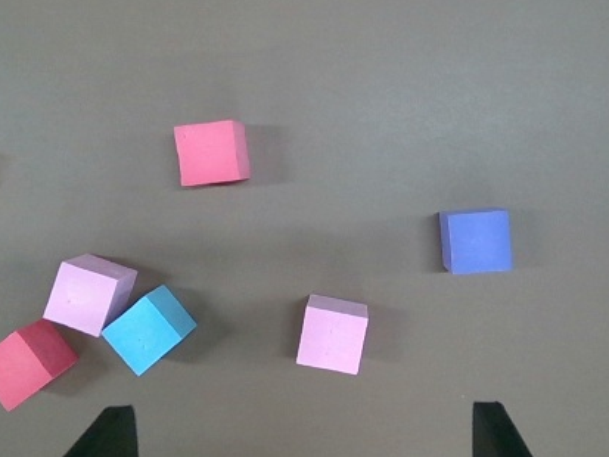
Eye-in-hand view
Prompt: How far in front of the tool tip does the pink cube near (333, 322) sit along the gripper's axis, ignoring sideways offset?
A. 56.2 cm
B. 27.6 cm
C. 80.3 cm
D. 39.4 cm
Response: D

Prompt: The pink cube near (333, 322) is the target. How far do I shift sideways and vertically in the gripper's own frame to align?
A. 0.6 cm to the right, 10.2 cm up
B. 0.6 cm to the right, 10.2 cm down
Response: B

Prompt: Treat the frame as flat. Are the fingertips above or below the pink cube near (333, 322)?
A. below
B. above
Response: A

